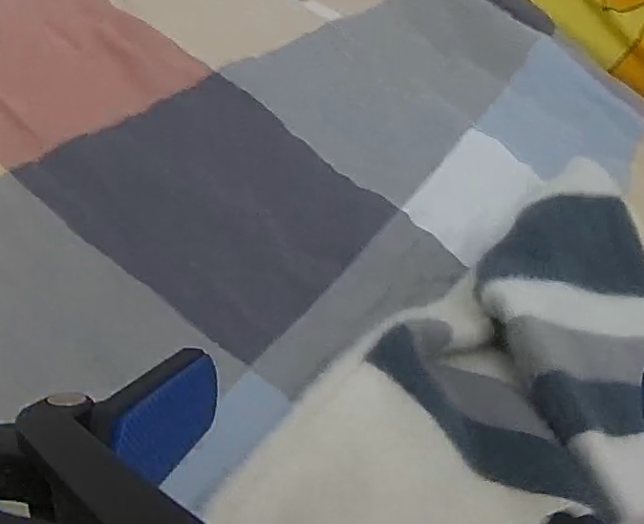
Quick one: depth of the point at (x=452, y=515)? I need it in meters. 0.297 meters
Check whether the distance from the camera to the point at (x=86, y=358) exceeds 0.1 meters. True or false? true
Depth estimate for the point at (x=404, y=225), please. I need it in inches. 18.3 inches
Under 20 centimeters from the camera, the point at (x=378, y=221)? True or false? false
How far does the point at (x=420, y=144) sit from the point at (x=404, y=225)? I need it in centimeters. 11.3 centimeters
